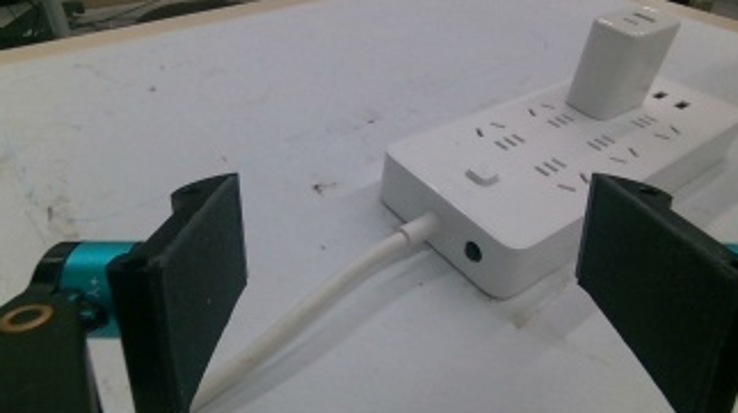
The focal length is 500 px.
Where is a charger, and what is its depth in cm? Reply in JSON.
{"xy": [620, 62], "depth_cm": 25.6}
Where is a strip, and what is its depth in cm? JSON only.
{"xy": [556, 160], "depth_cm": 23.9}
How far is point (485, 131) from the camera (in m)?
0.26
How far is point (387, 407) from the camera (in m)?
0.16
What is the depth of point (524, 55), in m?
0.42
